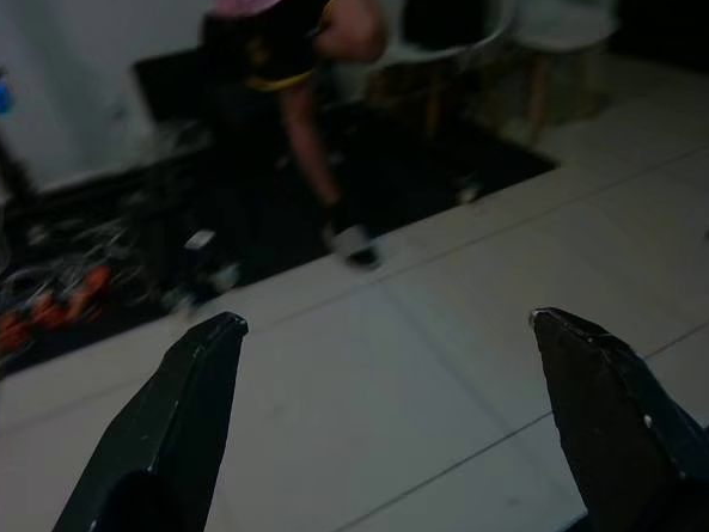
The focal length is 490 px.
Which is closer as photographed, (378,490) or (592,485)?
(592,485)

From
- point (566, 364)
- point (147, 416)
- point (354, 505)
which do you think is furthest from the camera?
point (354, 505)

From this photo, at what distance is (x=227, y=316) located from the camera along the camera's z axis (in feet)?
0.35

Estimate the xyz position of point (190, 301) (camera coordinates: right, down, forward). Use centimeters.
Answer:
(-45.9, 10.0, 137.6)

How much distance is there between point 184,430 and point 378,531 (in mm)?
937

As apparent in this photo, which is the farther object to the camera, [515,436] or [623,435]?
[515,436]

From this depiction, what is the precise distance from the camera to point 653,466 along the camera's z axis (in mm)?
68

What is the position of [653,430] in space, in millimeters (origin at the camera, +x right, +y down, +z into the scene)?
(43, 23, 69)

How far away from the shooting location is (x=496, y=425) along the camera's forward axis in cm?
100.6

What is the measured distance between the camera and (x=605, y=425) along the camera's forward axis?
8.0cm

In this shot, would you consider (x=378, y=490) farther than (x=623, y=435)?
Yes

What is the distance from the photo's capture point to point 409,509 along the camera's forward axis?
909 mm

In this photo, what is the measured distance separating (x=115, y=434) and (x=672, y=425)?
8.1 cm

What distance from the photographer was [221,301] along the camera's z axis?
1418 millimetres

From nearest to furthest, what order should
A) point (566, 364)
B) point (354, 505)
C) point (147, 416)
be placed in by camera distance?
point (147, 416)
point (566, 364)
point (354, 505)

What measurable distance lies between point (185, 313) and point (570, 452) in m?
1.38

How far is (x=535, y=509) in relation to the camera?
88.6 centimetres

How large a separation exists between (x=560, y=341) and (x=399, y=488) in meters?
0.94

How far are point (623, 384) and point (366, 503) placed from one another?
95.0 centimetres

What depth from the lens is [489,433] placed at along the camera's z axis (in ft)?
3.27

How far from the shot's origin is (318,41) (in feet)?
4.07

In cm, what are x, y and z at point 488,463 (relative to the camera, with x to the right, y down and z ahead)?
(26.1, 38.5, 95.5)
